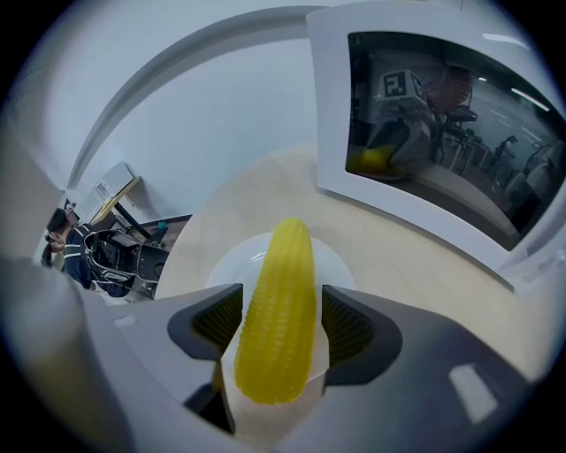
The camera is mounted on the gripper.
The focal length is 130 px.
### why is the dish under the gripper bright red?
it's not red, it's white

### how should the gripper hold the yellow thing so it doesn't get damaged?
gently, around the middle

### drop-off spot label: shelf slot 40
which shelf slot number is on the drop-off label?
the label says shelf slot 40.

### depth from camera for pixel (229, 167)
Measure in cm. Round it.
104 cm

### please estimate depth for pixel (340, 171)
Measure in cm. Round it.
17 cm

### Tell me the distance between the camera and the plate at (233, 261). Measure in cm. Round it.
15 cm

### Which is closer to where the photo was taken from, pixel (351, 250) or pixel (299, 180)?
pixel (351, 250)

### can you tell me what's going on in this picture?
a gripper is holding a yellow corn cob over a white dish on a pale table, next to a white appliance with a dark, shiny front.

